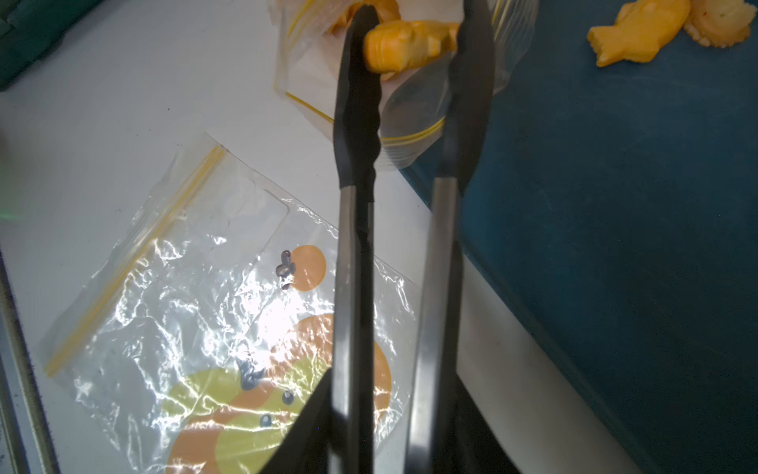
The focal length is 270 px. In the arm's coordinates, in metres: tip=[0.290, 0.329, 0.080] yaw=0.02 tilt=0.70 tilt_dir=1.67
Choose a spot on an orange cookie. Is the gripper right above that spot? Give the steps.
Orange cookie: pixel (409, 42)
Where the gripper would land: (385, 384)
Gap right in the picture ~ 0.009 m
Gap up in the picture ~ 0.110 m
Picture right, in the arm's axes = (cos(yaw), sin(yaw)) = (cos(0.02), sin(0.02)) = (1.000, 0.020)
Picture up, in the arm's axes = (-sin(yaw), cos(yaw)) = (-0.020, 1.000)
Move = gap right * picture right + gap up * picture up = 0.009 * (1.000, 0.020) + 0.110 * (-0.020, 1.000) = (0.007, 0.110) m
Goal = tip + move = (0.290, 0.329) + (0.007, 0.110) = (0.297, 0.439) m
Distance to move = sqrt(0.007**2 + 0.110**2) = 0.110 m
Lined up (within 0.02 m)? 0.110 >= 0.02, so no
